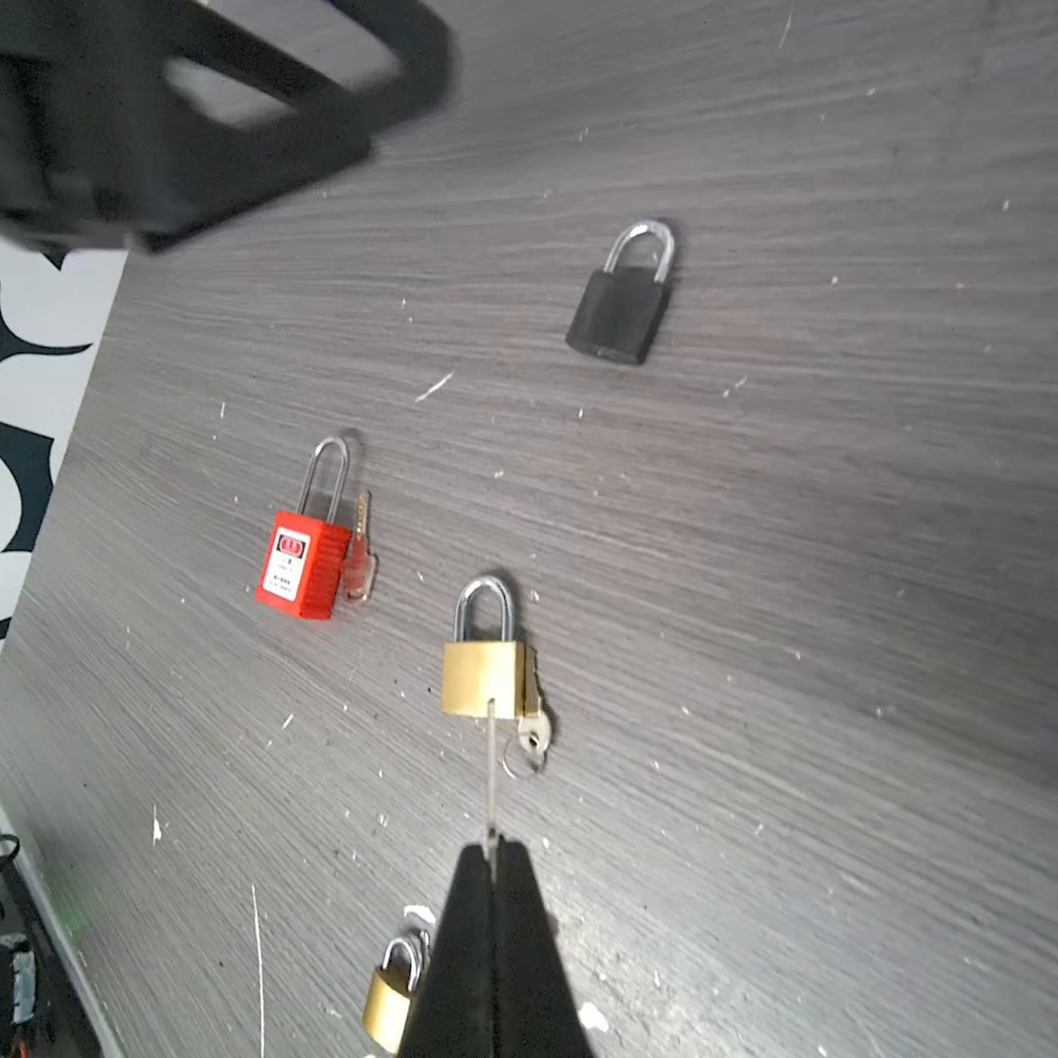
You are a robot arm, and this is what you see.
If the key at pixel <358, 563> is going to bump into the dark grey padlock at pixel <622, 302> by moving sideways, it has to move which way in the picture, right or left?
right
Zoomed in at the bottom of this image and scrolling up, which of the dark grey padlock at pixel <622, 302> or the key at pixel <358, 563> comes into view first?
the key
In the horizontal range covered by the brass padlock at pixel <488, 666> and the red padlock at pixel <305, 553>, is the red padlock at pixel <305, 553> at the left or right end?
left
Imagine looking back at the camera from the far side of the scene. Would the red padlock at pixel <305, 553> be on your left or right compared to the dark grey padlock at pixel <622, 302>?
right
